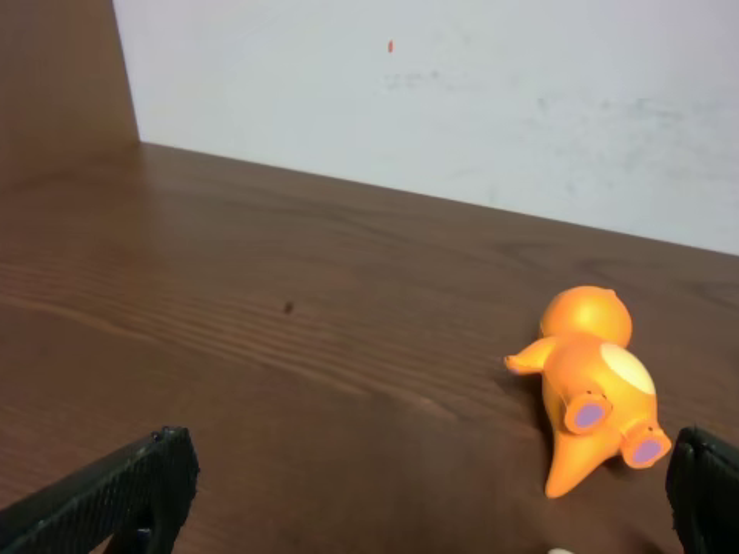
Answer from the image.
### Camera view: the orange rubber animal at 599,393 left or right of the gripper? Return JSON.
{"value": "right"}

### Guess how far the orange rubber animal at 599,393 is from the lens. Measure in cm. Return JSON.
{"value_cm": 27}

